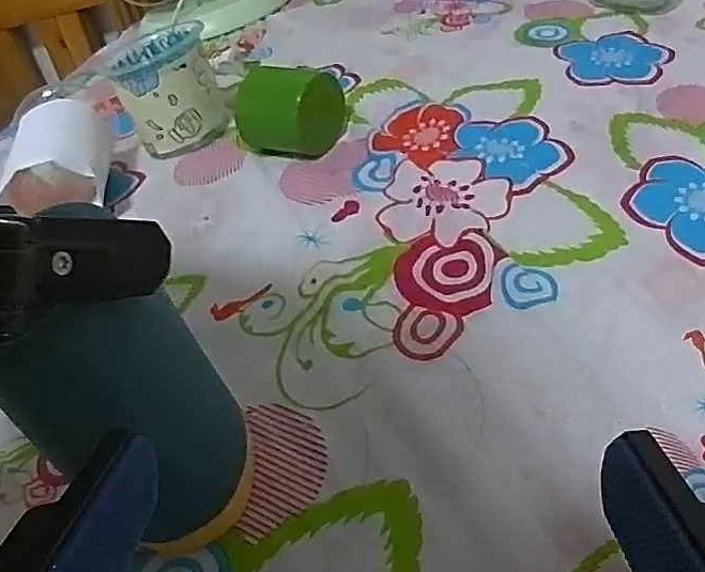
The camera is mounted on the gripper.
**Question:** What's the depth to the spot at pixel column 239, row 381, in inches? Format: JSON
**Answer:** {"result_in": 10.5}

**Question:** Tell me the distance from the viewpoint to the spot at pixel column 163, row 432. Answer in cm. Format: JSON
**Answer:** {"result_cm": 17.6}

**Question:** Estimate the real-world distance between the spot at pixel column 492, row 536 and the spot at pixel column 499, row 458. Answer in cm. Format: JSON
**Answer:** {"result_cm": 3.0}

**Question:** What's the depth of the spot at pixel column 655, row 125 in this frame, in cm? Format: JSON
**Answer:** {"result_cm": 34.0}

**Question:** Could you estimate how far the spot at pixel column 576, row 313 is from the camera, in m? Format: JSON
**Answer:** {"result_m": 0.253}

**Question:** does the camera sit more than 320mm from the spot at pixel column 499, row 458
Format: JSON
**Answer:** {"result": false}

